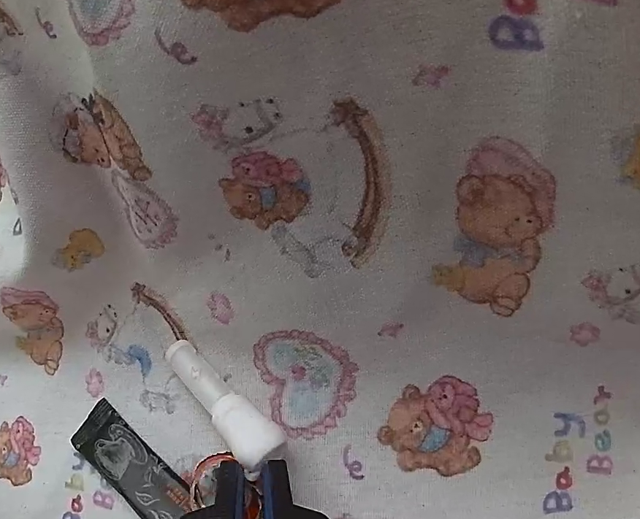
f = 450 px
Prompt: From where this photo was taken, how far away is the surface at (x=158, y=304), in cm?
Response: About 14.6 centimetres.

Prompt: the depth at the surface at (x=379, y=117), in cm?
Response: Estimated at 9.1 centimetres.

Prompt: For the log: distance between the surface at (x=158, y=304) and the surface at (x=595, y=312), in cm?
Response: Roughly 13.5 centimetres.

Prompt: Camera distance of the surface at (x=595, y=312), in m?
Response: I'd estimate 0.100 metres.

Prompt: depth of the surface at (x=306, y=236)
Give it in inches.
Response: It's roughly 4.6 inches from the lens.

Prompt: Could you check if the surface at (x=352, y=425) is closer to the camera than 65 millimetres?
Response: No.

